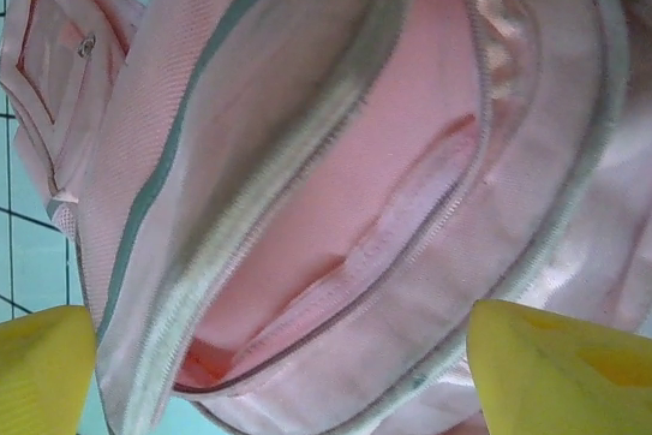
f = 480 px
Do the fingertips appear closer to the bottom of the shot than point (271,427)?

No.

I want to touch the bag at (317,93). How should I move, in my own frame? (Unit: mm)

That's 8 mm right, 40 mm up and 23 mm forward.

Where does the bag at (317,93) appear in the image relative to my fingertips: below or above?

In the image, the bag at (317,93) is above the fingertips.

